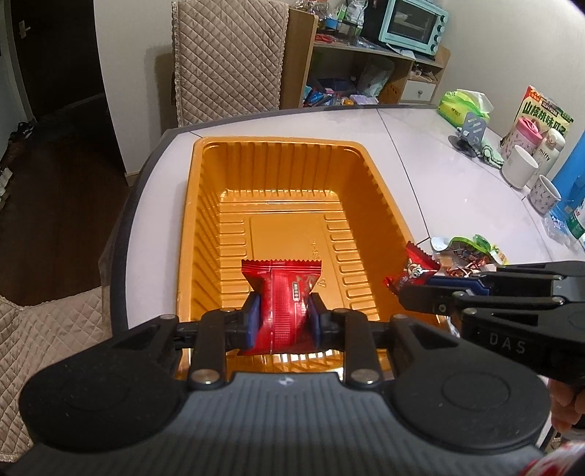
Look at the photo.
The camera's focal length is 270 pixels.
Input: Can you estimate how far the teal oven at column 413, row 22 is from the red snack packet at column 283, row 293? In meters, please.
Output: roughly 1.480 meters
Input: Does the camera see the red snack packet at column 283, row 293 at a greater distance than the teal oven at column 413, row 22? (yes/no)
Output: no
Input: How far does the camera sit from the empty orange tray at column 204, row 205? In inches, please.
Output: roughly 10.4 inches
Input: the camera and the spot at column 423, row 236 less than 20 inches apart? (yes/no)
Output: yes
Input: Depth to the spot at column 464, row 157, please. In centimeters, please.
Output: roughly 52.7 centimeters
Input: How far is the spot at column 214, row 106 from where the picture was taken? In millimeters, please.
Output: roughly 972 millimeters
